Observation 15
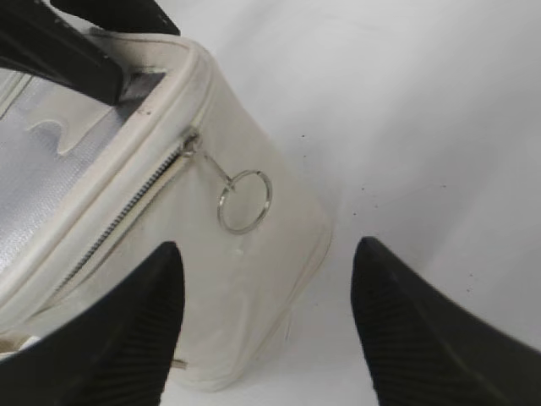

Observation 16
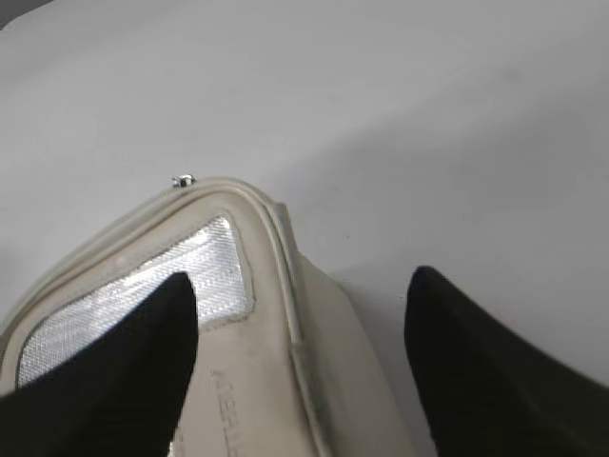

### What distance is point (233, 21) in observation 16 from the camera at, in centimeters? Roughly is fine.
44 centimetres.

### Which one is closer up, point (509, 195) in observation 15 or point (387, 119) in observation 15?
Point (509, 195) in observation 15.

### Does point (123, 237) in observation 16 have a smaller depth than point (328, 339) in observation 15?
Yes.

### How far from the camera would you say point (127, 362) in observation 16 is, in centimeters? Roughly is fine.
8 centimetres.

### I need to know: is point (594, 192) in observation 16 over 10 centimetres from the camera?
Yes.

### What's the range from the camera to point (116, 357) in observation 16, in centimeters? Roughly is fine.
8 centimetres.

